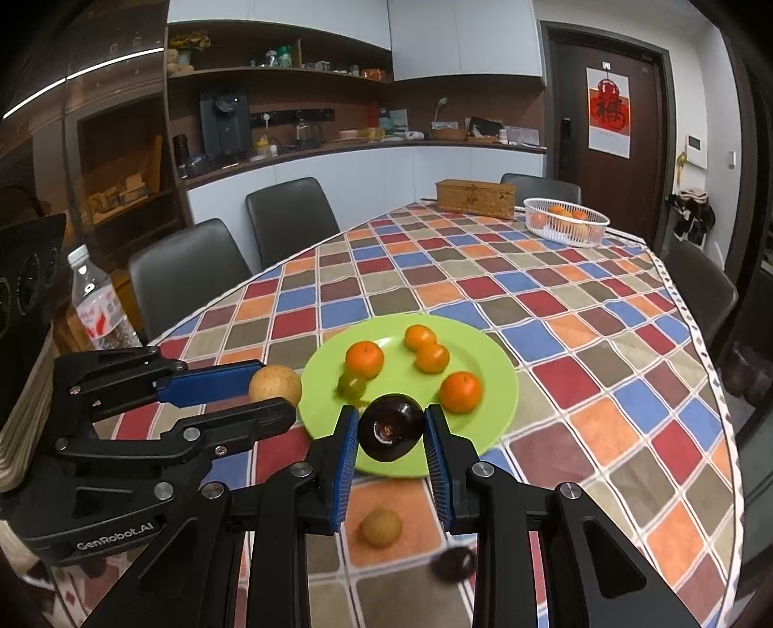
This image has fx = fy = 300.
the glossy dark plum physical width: 25 mm
